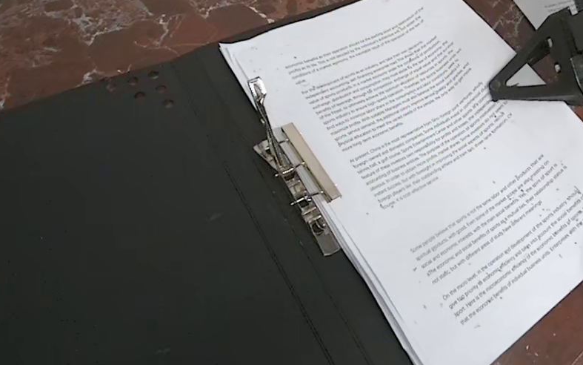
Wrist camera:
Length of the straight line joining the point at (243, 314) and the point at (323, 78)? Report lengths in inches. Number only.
8
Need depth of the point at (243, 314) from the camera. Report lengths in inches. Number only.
14
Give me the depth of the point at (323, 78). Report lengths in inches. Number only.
17
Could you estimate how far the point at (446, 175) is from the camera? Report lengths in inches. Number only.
15
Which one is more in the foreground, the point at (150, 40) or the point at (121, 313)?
point at (121, 313)
